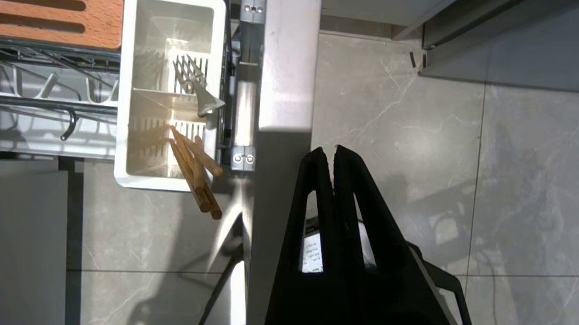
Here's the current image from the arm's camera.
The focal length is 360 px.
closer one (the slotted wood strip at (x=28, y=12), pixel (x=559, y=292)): The slotted wood strip at (x=28, y=12)
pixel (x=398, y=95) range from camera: 37.3 in
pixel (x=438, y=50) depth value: 32.9 in
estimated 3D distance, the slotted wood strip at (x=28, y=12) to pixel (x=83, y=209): 24.7 in
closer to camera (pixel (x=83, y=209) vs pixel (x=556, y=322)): Pixel (x=83, y=209)
